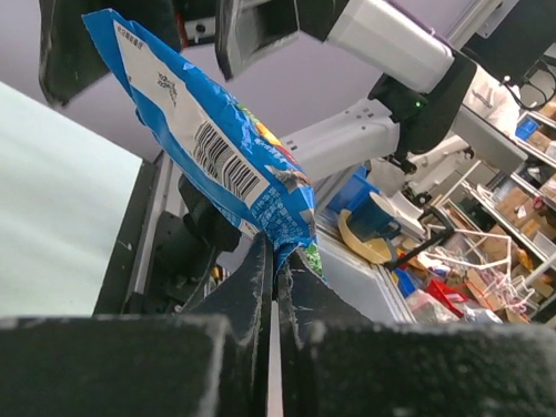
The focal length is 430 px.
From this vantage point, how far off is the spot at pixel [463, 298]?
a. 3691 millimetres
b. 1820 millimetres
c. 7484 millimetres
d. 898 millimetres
a

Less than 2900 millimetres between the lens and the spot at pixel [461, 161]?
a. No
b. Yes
b

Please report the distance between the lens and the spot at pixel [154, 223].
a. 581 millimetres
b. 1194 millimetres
a

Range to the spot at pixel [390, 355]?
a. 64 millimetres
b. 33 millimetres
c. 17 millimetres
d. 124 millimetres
b

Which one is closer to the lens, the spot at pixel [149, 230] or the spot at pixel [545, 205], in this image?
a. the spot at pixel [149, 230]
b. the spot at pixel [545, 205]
a

